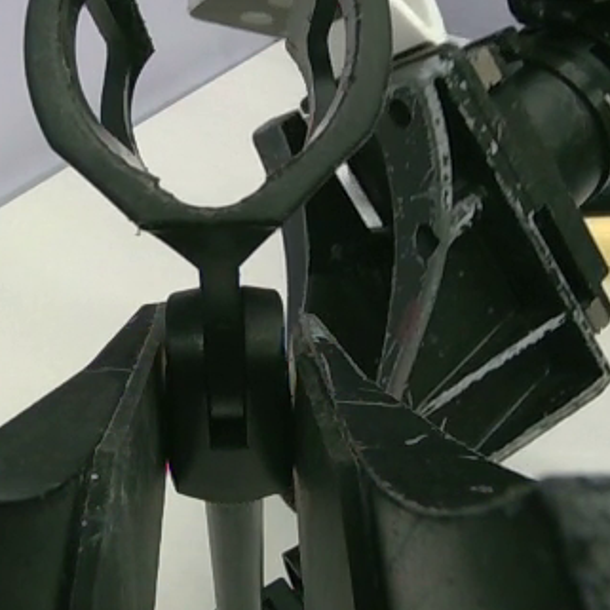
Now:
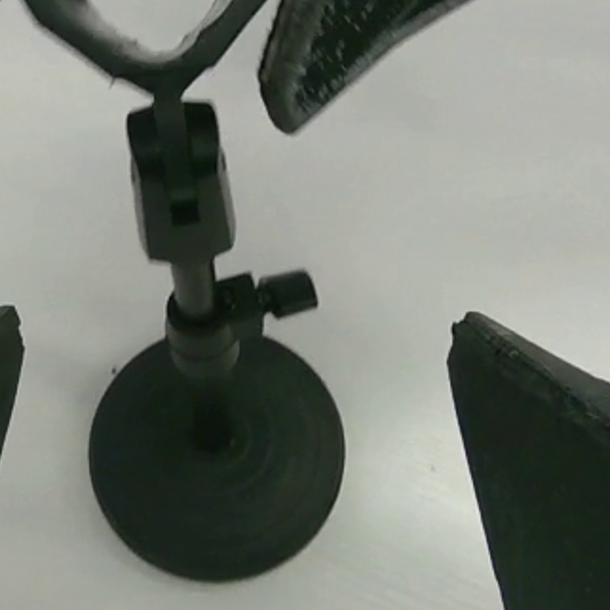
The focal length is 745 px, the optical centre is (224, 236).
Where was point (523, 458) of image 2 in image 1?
on the gripper
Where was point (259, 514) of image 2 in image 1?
out of view
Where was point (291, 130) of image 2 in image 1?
moved
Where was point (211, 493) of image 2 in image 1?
out of view
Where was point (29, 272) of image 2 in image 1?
hidden
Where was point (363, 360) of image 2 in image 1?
out of view
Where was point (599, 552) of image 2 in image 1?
on the gripper
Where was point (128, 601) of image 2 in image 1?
out of view
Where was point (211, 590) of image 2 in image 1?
out of view
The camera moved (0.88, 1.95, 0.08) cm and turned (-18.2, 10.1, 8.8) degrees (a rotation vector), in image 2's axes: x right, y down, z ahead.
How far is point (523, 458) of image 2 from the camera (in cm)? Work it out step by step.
Same point in image 1: it moves with the camera, so can't triangulate
Estimated depth ≈ 10.9 cm
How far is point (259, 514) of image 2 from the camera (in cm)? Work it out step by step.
Same point in image 1: out of view, so can't triangulate
Estimated depth ≈ 31.4 cm
